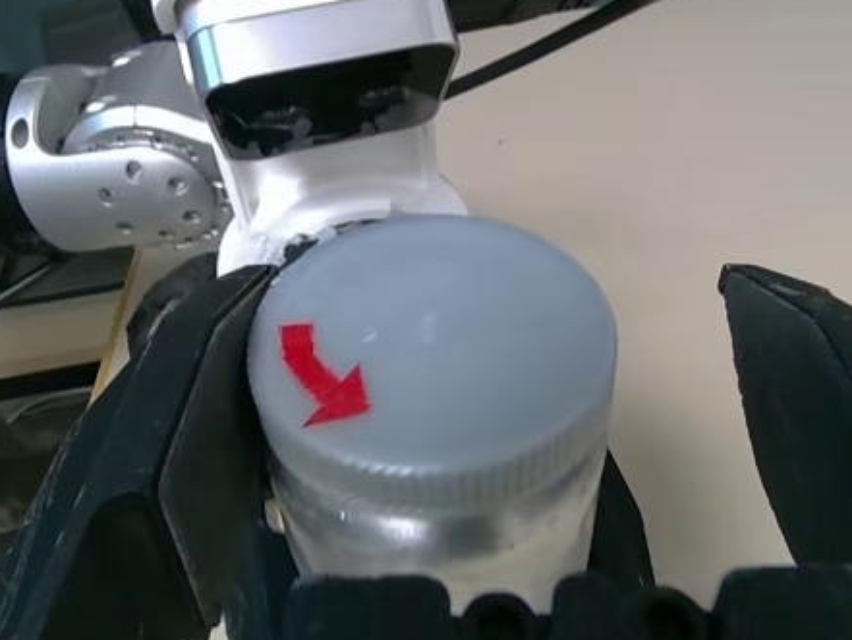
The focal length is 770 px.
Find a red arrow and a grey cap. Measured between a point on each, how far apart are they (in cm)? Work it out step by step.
Red arrow: at (339, 395), depth ≈ 9.9 cm
Grey cap: at (476, 335), depth ≈ 10.6 cm
Offset across the image ≈ 1.9 cm
Depth offset = 10.6 - 9.9 = 0.7 cm
Total distance = √(offset across the image² + depth offset²) = √(1.9² + 0.7²) = 2.0 cm
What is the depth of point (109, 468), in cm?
7.7
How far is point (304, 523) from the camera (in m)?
0.10
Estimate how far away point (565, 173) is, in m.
0.48
